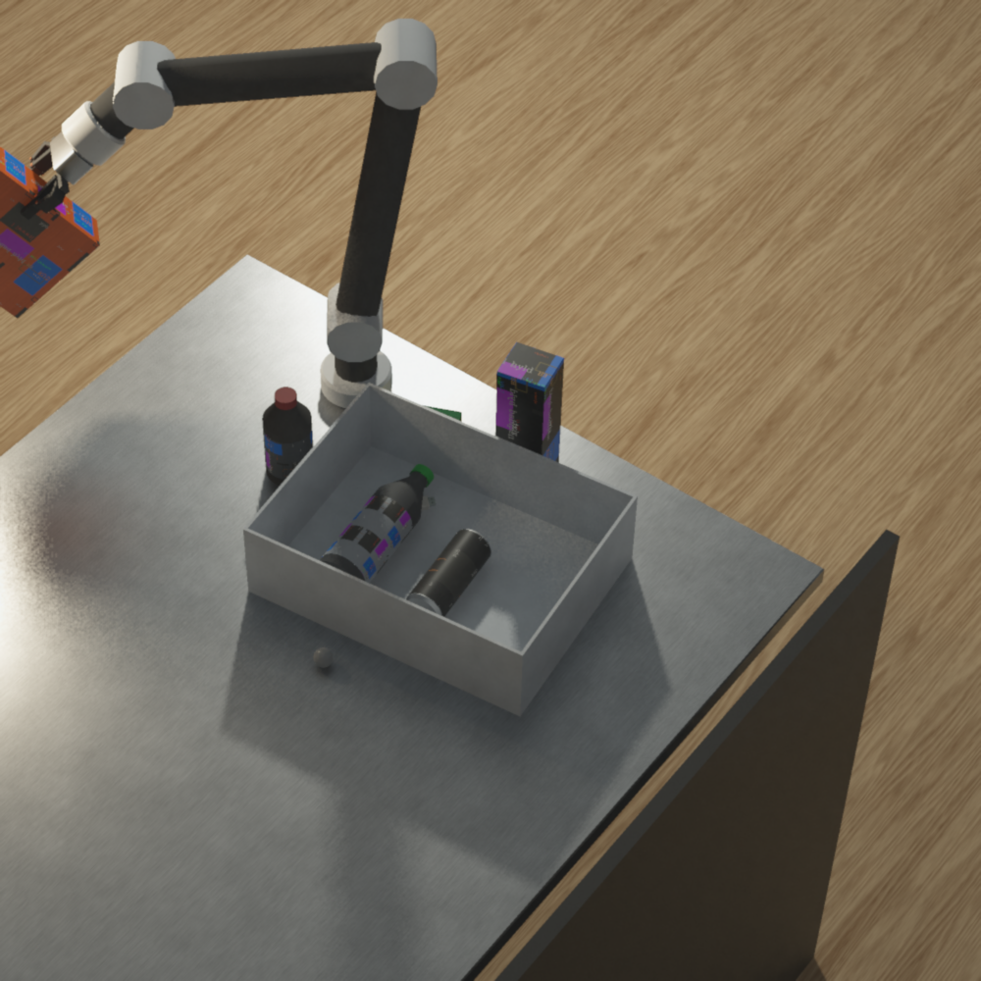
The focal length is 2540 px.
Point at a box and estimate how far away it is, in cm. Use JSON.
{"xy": [530, 400], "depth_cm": 325.9}
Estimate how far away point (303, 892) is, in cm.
295.5
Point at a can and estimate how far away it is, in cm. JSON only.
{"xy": [451, 572], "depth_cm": 321.7}
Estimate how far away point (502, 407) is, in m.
3.291
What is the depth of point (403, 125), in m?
3.141
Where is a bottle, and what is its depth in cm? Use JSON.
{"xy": [285, 434], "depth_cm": 331.0}
